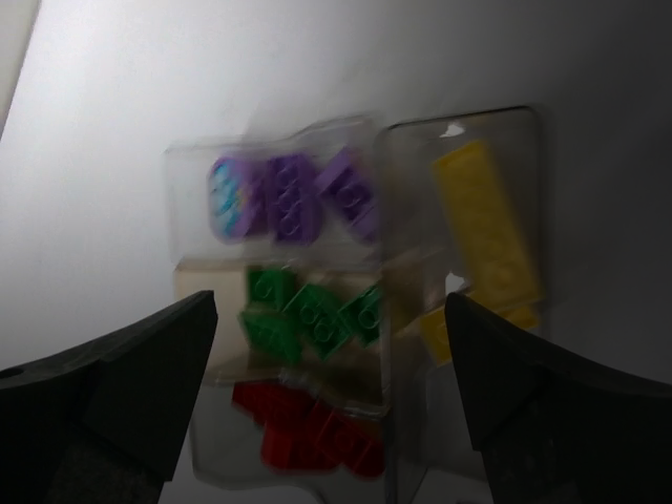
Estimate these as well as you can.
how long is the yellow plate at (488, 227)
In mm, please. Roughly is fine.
~92 millimetres.
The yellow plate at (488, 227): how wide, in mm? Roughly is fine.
~33 millimetres.
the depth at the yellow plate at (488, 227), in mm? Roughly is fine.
~220 millimetres.
